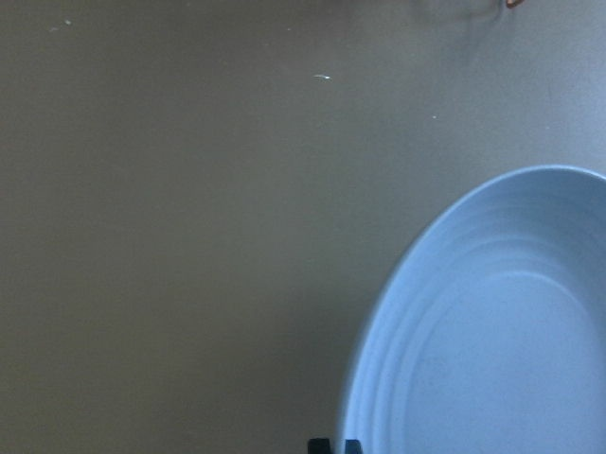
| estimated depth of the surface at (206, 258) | 22.3 centimeters. |
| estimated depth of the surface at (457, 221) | 19.0 centimeters. |
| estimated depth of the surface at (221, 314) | 22.3 centimeters. |
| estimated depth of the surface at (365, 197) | 25.3 centimeters. |
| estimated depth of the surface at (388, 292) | 17.9 centimeters. |
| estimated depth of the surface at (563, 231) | 21.0 centimeters. |
